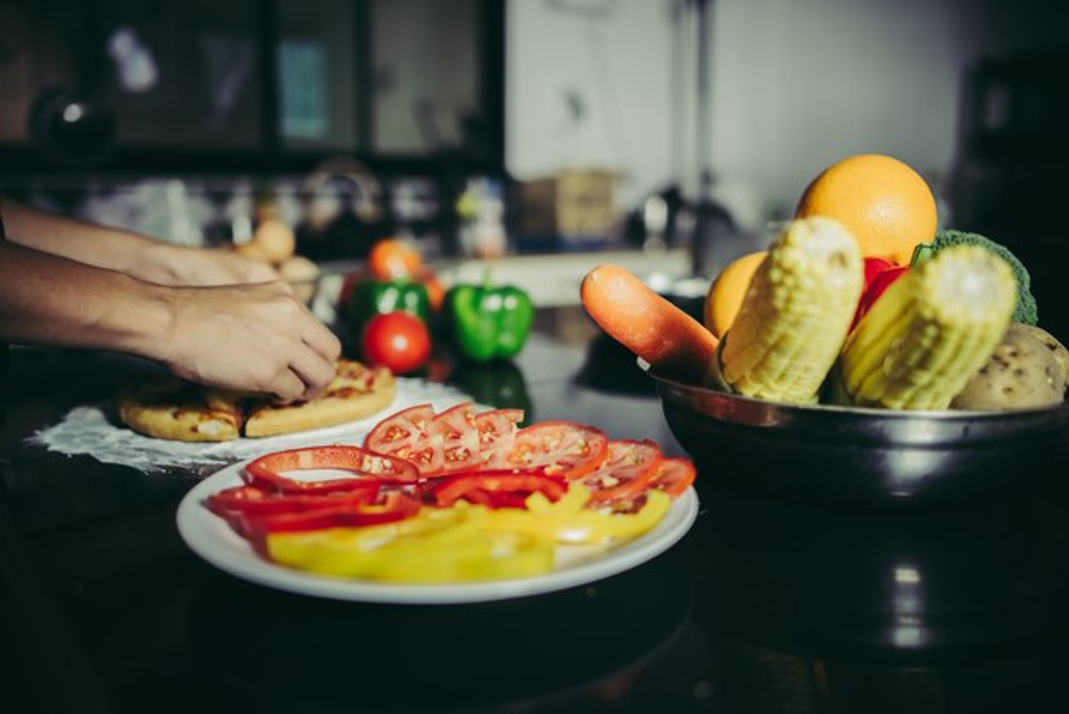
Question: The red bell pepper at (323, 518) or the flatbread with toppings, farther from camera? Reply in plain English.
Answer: Looks like the flatbread with toppings.

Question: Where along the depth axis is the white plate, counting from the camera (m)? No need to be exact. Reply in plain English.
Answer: 0.55 metres.

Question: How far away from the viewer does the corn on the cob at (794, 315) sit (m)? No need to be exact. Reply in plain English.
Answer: It's about 0.60 metres away.

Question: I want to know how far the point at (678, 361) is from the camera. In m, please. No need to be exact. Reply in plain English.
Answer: 0.76 metres from the camera.

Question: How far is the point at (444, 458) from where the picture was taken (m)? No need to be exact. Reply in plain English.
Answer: The camera is 0.75 metres from the point at (444, 458).

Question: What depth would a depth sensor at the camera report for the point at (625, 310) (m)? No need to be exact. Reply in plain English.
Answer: Maybe 0.75 metres.

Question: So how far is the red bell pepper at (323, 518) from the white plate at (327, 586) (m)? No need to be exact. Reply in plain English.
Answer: It comes to 0.06 metres.

